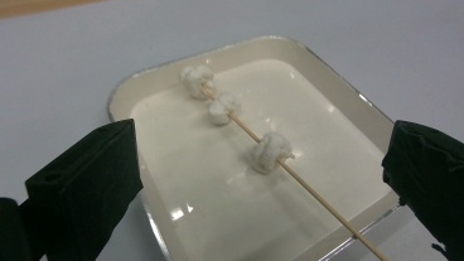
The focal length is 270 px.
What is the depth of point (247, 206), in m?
0.146
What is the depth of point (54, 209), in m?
0.059
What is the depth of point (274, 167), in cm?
16.2
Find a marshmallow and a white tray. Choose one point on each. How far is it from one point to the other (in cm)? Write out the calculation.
Marshmallow: pixel (271, 150), depth ≈ 15.8 cm
White tray: pixel (240, 222), depth ≈ 14.0 cm
Difference in the image plane ≈ 4.0 cm
Depth difference = 15.8 - 14.0 = 1.8 cm
Total distance = √(difference in the image plane² + depth difference²) = √(4.0² + 1.8²) = 4.4 cm
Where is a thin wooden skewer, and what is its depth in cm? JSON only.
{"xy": [232, 116], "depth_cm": 18.0}
